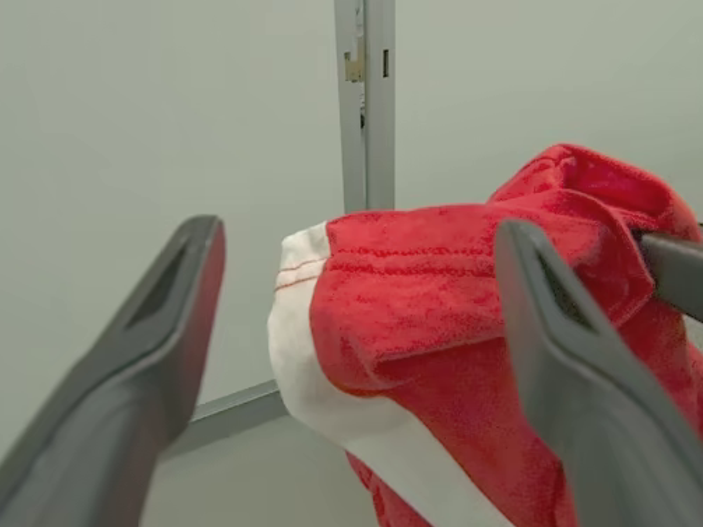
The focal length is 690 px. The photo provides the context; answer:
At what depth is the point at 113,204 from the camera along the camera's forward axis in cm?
74.1

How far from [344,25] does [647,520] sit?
0.796 m

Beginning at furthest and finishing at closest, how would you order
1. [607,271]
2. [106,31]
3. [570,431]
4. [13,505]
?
[106,31], [607,271], [570,431], [13,505]

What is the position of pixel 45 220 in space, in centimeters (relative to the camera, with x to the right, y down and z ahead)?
(-32.0, -4.5, 71.1)

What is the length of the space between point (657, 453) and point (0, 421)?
826mm

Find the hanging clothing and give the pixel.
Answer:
(424, 323)

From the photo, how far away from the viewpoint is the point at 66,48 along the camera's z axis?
65.7 centimetres

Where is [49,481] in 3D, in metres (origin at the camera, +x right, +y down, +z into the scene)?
(-0.029, 0.021, 0.068)

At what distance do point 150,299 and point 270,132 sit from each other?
735mm

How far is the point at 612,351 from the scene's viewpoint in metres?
0.085

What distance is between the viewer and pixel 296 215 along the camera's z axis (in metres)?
0.860

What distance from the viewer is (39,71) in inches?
25.72

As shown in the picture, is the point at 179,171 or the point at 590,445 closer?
the point at 590,445

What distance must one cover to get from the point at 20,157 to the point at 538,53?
690mm

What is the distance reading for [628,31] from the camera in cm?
103.2

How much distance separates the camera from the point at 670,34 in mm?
1081

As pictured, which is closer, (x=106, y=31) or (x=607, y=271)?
(x=607, y=271)

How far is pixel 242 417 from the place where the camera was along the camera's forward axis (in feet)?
3.204
